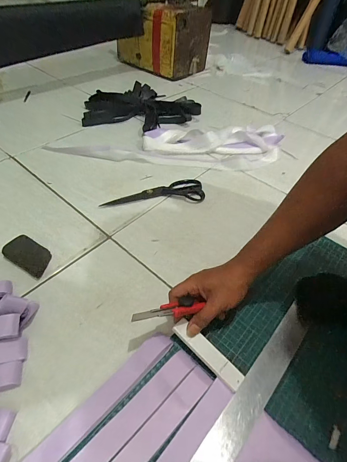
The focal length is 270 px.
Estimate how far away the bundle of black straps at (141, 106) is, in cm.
89.6
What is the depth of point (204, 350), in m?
0.381
